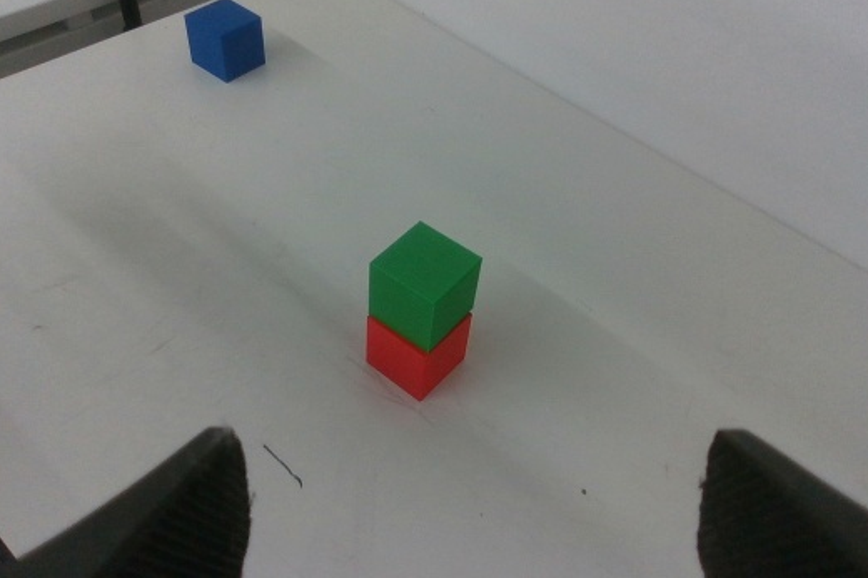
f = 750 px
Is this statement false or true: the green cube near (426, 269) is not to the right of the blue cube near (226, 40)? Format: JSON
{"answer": "false"}
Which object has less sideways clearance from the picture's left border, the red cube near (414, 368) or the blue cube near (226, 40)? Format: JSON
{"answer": "the blue cube"}
